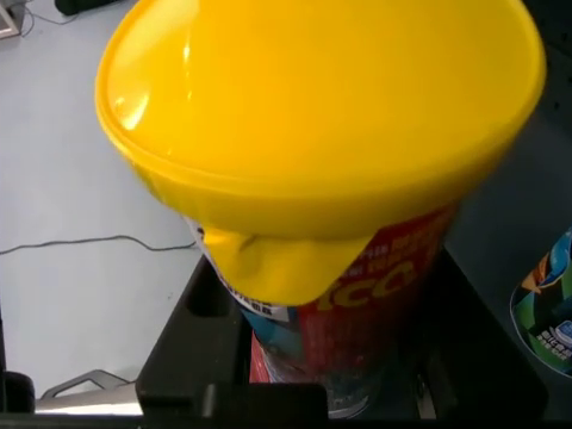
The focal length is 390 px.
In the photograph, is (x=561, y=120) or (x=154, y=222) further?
(x=154, y=222)

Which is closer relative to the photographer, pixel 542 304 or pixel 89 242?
pixel 542 304

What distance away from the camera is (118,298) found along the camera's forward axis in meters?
1.147

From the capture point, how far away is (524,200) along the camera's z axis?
0.944 ft

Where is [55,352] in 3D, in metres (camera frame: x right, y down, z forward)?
(-0.634, 0.379, 1.077)

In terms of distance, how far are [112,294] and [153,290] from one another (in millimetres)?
122

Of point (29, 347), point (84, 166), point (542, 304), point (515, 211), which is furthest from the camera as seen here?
point (84, 166)

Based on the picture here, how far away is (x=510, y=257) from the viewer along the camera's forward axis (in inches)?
10.29

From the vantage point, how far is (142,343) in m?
1.062

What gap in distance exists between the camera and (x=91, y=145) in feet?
4.899

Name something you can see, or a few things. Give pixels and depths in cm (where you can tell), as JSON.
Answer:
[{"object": "thin black cable", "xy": [97, 240]}, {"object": "pale floor", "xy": [61, 143], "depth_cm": 151.6}]

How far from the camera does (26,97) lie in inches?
66.23

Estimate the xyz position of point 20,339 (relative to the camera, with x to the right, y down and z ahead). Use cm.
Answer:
(-75.2, 35.3, 111.0)

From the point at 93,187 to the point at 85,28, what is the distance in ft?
3.335

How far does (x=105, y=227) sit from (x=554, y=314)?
4.309 feet

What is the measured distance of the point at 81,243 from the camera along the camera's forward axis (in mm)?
1265

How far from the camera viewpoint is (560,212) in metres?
0.279

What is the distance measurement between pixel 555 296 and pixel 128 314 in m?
1.119
